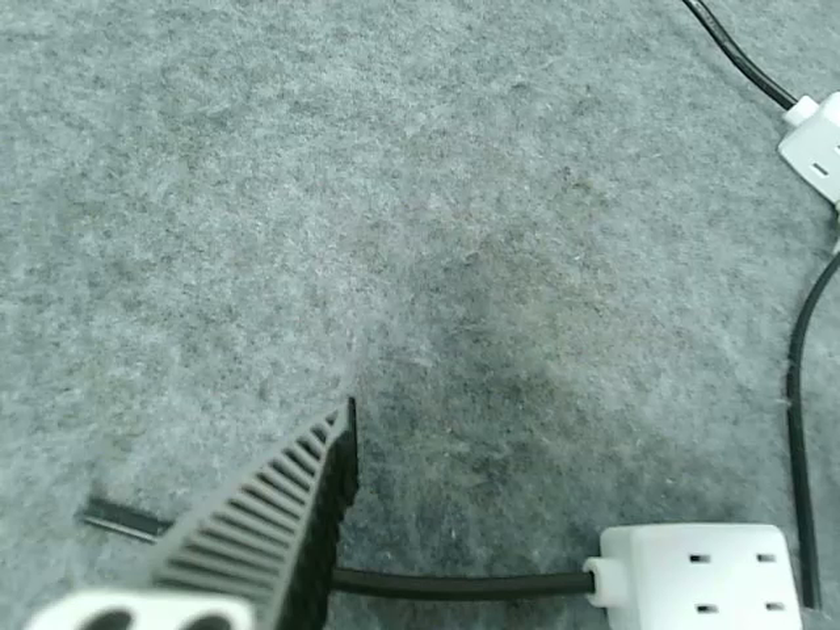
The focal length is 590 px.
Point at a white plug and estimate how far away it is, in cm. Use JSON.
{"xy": [692, 576], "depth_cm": 14.9}
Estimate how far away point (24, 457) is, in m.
0.142
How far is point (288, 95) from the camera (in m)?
0.197
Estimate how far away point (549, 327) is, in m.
0.190
